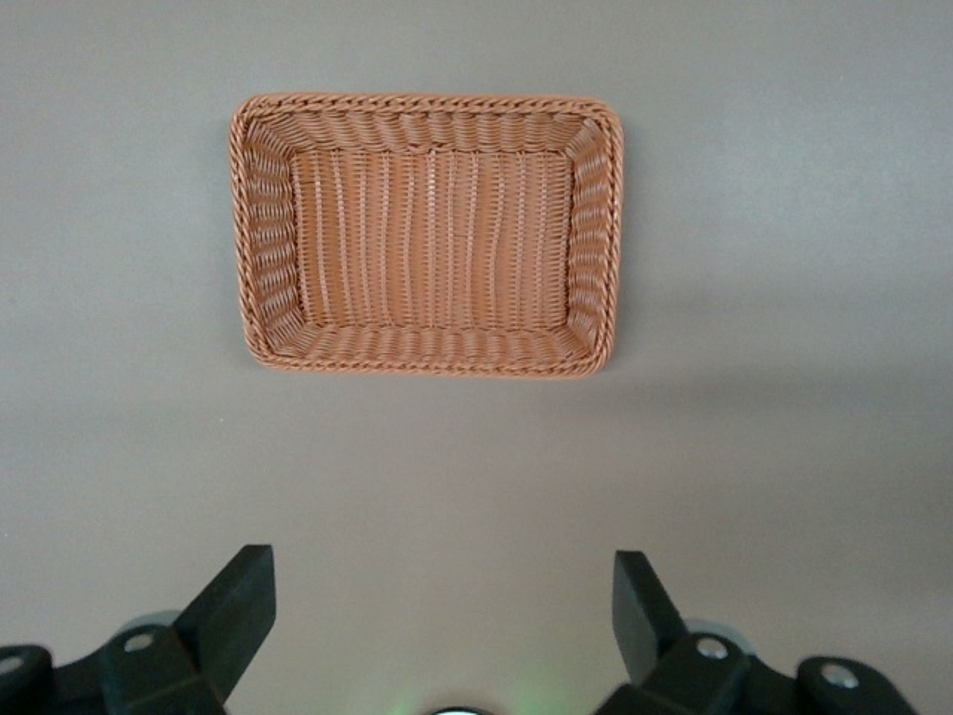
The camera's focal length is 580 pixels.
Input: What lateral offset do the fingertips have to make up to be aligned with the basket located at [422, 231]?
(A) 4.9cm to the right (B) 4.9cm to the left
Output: (B) 4.9cm to the left
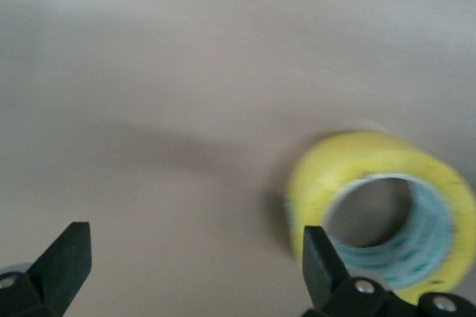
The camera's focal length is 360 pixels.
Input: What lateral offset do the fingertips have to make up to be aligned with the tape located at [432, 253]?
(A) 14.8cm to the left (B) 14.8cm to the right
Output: (B) 14.8cm to the right
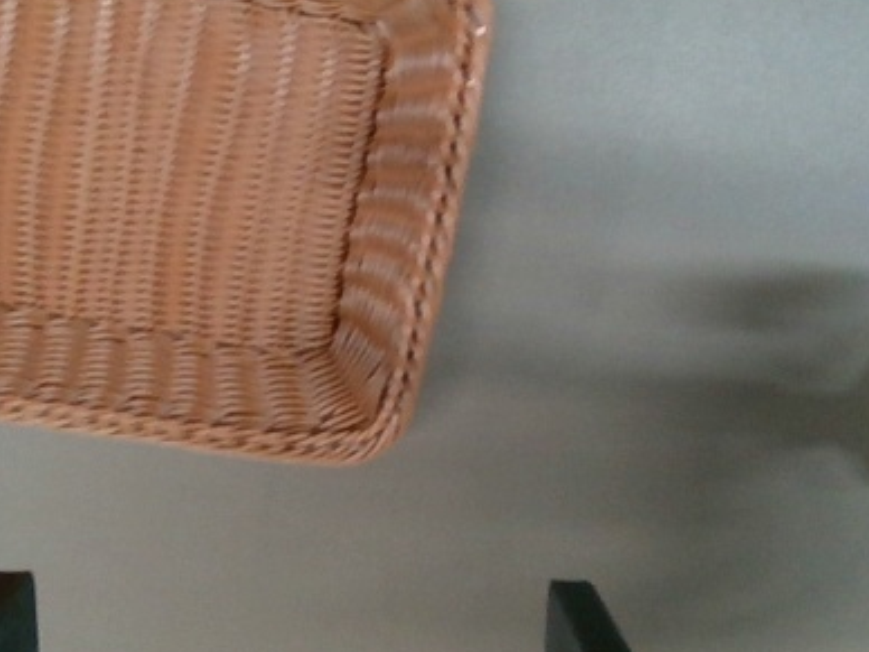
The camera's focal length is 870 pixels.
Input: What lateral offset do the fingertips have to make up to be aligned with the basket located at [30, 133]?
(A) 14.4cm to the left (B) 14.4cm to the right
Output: (A) 14.4cm to the left
